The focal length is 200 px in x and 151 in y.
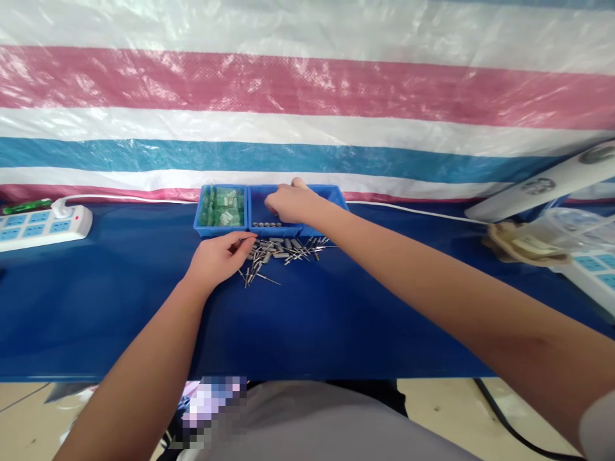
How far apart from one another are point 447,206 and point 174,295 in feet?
2.231

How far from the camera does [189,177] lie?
360mm

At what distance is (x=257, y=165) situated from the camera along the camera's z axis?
0.379m

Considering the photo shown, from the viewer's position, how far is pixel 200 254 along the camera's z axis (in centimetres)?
27.7

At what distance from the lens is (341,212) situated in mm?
307

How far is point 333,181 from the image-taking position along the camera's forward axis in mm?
471

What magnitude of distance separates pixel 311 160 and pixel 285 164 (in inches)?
1.86

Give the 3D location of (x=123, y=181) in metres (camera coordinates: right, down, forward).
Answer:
(-0.358, -0.131, 0.317)

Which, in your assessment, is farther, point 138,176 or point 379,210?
point 379,210

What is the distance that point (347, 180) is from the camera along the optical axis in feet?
1.554

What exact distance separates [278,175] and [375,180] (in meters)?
0.205

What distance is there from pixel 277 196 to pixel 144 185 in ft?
0.920

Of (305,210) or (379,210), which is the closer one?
(305,210)

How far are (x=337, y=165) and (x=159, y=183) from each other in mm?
361

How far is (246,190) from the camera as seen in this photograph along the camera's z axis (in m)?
0.407

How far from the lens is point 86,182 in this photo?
302 millimetres

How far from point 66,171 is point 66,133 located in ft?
0.449

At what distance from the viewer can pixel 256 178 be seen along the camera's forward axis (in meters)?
0.406

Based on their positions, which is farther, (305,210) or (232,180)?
(232,180)

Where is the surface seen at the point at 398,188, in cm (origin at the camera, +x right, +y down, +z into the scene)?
(18.4, -12.0, 50.9)

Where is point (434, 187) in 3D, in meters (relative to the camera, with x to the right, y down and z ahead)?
(0.248, -0.118, 0.512)
